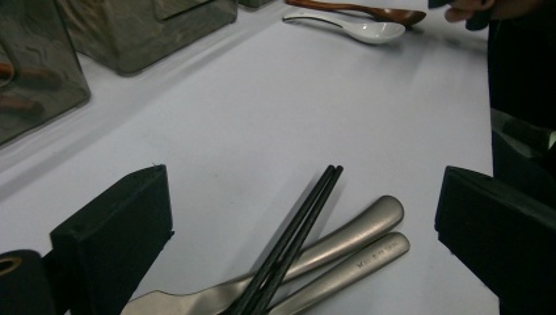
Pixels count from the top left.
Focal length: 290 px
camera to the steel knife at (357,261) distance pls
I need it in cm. 14.2 cm
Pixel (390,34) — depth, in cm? 30.9 cm
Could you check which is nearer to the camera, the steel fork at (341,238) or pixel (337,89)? The steel fork at (341,238)
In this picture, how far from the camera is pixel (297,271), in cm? 13.6 cm
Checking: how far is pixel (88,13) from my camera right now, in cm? 18.5 cm
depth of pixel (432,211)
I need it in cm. 17.9 cm
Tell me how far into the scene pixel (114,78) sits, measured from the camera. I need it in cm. 21.0 cm
